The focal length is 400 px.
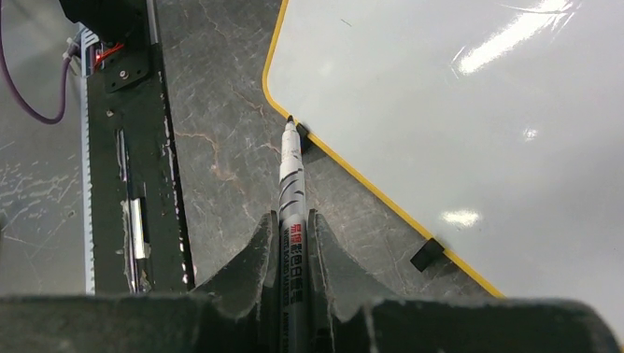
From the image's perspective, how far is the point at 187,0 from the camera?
1.749ft

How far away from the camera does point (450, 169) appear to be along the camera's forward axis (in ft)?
0.959

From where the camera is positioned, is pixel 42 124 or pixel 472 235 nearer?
pixel 472 235

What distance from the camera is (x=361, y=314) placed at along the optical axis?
34 mm

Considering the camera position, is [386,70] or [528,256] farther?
[386,70]

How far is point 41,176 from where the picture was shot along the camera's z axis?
0.512 meters

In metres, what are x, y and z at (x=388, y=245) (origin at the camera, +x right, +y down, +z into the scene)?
(0.065, 0.059, 0.349)

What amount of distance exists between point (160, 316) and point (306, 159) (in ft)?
1.213

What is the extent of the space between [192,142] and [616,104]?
379 mm

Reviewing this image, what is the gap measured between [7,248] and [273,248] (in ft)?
1.771

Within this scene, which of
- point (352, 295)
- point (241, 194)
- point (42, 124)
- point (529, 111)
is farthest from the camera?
point (42, 124)

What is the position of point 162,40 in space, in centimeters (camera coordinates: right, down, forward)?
(-19.7, -17.9, 52.5)

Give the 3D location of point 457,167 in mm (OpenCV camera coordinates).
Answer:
(103, -6, 289)

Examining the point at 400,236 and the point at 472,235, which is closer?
the point at 472,235

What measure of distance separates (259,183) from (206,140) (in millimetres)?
88

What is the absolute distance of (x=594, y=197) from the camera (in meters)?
0.227

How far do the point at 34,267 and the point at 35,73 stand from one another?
30.2cm

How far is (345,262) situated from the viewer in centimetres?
9.6

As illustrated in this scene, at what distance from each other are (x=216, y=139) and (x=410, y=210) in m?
0.230

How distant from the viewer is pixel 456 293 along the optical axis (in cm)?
32.0

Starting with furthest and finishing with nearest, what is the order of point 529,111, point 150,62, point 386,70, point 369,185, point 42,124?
1. point 42,124
2. point 150,62
3. point 369,185
4. point 386,70
5. point 529,111

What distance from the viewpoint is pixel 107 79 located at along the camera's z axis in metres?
0.521

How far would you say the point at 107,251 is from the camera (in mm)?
439
